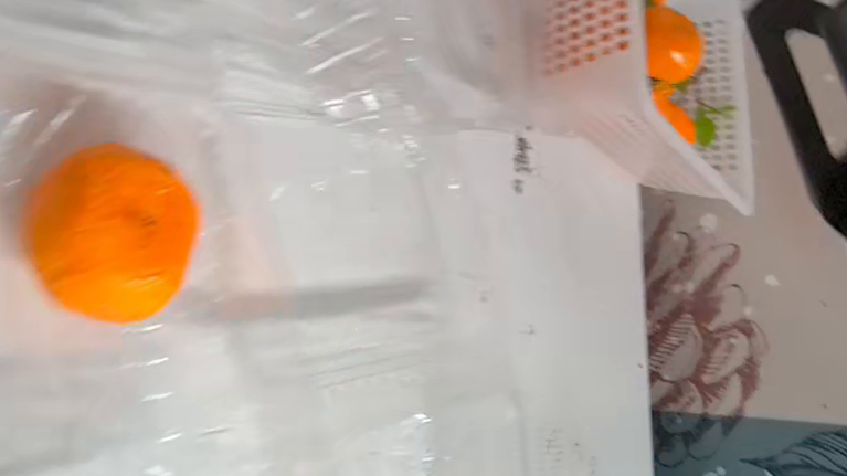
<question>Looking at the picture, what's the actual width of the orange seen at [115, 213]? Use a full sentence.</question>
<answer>Measured across, the orange seen at [115, 213] comes to 2.2 inches.</answer>
